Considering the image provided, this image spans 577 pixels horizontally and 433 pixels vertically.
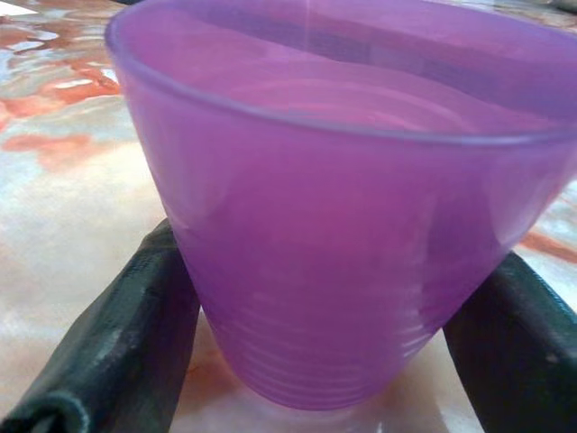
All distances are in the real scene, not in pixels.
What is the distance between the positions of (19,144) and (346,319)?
0.191m

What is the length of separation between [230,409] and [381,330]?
4.4 centimetres

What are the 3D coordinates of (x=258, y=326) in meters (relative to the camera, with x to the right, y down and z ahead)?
(-0.006, 0.019, 0.063)

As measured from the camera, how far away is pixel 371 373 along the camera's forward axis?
7.6cm

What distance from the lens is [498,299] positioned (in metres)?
0.065

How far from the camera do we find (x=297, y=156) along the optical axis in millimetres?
45

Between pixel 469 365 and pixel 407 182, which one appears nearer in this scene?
pixel 407 182

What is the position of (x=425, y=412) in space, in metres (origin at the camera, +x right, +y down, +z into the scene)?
(0.031, 0.046, 0.086)

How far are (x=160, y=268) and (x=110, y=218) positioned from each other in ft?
0.271

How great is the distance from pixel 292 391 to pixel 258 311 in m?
0.029

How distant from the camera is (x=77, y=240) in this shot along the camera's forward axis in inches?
4.95

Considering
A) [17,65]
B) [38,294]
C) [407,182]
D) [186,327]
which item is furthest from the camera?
[17,65]

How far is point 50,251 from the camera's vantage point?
0.121 m

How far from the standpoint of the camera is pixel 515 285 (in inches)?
2.53

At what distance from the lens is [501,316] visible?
0.210 ft

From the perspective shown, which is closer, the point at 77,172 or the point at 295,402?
the point at 295,402

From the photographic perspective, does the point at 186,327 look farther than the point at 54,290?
No

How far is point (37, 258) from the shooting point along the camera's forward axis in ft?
0.388

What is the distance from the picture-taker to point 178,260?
71 millimetres

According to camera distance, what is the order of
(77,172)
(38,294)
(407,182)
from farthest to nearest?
(77,172) > (38,294) > (407,182)

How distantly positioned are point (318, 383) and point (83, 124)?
188mm

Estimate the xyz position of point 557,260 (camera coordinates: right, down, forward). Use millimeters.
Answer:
(96, 16, 132)

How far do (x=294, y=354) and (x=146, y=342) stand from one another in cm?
2.6
